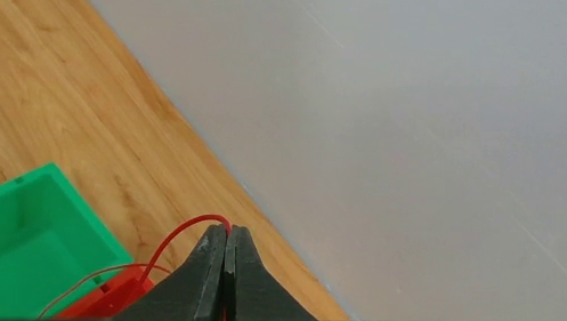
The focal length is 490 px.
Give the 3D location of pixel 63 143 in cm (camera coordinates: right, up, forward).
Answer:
(-24.8, 1.9, 53.7)

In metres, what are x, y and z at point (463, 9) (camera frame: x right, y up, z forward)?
(0.133, 0.112, 0.377)

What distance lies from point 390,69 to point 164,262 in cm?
29.3

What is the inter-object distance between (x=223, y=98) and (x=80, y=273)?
254mm

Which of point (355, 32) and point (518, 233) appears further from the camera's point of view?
point (355, 32)

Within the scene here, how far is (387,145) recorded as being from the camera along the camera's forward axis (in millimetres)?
459

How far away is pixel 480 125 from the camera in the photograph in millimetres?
398

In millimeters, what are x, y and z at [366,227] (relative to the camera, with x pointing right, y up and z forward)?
(84, -69, 507)

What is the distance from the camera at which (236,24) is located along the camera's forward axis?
20.74 inches

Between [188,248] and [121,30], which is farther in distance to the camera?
[121,30]

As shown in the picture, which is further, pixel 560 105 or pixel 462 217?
pixel 462 217

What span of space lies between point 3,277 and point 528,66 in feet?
1.522

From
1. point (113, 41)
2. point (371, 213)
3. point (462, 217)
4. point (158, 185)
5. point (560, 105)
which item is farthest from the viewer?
point (113, 41)

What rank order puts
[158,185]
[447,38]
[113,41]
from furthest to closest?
[113,41] → [158,185] → [447,38]

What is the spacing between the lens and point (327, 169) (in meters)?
0.514

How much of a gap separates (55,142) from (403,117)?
1.223ft

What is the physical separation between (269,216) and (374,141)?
0.620ft

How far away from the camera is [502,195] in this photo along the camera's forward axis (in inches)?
15.97

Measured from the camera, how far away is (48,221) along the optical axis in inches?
18.11

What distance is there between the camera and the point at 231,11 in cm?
52.8

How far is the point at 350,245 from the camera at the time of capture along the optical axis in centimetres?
52.9

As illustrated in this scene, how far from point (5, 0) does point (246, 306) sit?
697 millimetres

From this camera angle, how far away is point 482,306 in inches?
17.79
